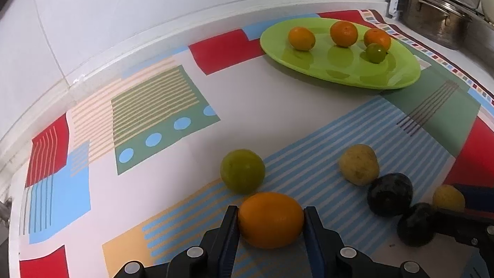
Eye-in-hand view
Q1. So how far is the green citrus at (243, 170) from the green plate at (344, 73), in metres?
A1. Measured point to point, the green citrus at (243, 170) and the green plate at (344, 73) are 0.161 metres apart.

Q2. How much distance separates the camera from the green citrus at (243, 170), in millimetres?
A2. In this image, the depth of the green citrus at (243, 170) is roughly 126 millimetres.

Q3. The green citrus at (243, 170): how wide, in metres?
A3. A grasp on the green citrus at (243, 170) requires a jaw opening of about 0.028 metres.

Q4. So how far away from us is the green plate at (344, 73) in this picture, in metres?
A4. The distance between the lens and the green plate at (344, 73) is 0.212 metres.

